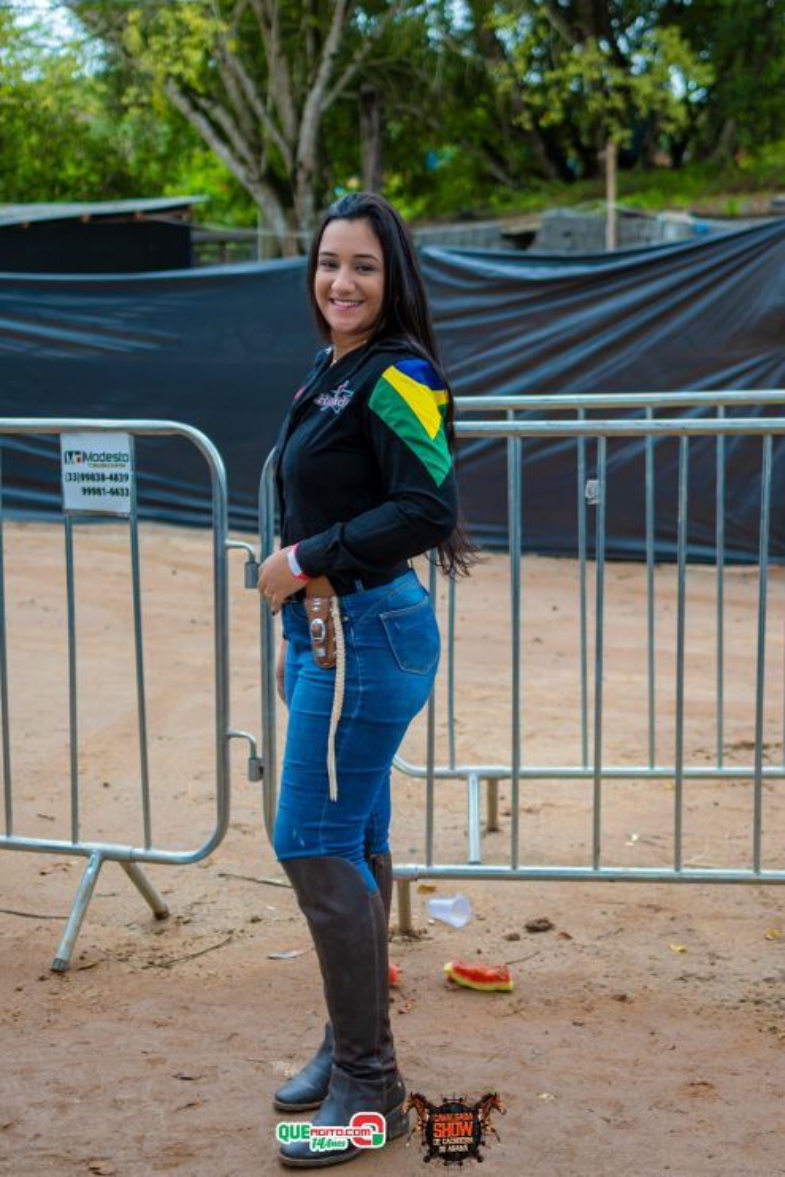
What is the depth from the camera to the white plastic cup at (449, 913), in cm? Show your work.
Edges: (427, 911), (472, 911)
Actual size across the view: about 13.5 cm
Size in the image = 472 - 427 = 45 px
Focal length: about 1500 px
Depth = focal length * actual size / size in the image = 1500 * 13.5 / 45 = 450.0 cm
